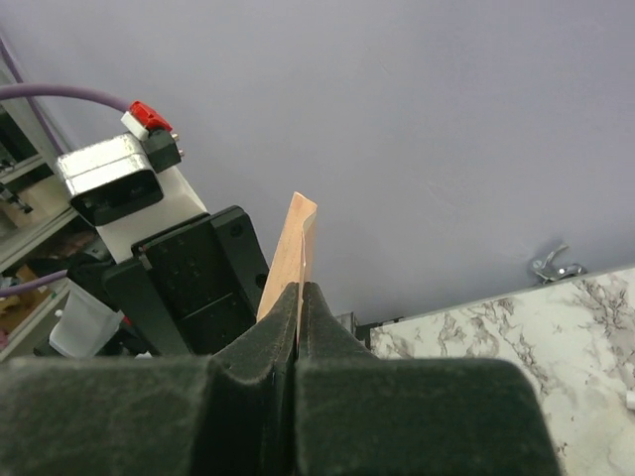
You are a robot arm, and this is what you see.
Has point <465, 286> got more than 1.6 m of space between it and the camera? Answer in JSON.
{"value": false}
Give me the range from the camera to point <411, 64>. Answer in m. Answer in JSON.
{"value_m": 0.507}
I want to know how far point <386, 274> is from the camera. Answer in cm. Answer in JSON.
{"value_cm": 68.5}
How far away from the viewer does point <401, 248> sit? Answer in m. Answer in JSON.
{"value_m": 0.655}
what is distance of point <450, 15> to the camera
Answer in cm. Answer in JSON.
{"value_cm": 47.4}
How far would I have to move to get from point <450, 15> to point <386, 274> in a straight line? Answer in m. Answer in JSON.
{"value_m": 0.400}
